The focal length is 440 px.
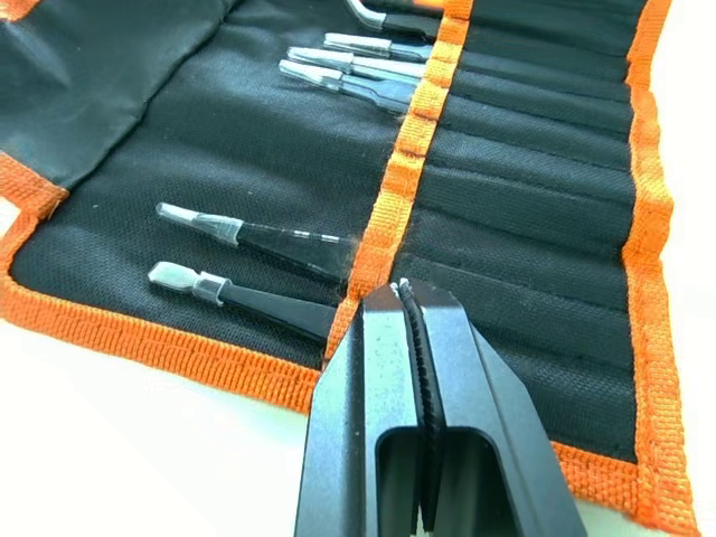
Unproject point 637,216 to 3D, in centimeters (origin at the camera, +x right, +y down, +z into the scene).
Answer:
(7.5, -1.3, 11.5)

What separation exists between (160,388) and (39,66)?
0.112 m

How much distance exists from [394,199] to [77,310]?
8.5cm

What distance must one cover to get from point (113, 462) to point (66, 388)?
0.074 ft

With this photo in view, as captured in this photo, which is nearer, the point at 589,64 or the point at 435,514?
the point at 435,514

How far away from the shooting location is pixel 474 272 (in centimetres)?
11.3

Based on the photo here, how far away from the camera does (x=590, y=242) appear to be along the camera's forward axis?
0.378 ft

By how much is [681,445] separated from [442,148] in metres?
0.096

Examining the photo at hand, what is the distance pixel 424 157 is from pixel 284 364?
7.3 centimetres

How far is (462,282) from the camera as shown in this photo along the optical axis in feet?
0.365

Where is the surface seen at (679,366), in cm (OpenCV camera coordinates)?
(7.7, 2.4, 10.3)

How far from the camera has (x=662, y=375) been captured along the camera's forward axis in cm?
10.0

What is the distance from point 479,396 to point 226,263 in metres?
0.076

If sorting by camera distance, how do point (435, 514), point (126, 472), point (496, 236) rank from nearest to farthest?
point (435, 514) < point (126, 472) < point (496, 236)

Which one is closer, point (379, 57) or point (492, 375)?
point (492, 375)

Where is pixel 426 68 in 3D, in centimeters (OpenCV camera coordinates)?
(2.4, -6.7, 14.9)

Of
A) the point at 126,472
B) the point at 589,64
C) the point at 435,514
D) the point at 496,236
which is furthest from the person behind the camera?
the point at 589,64

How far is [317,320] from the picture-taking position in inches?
4.14

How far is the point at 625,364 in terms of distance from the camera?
100 mm

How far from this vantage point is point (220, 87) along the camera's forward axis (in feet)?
0.476

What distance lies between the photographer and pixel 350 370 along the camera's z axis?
0.067 meters

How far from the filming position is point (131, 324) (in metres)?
0.101

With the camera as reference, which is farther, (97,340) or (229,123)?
(229,123)
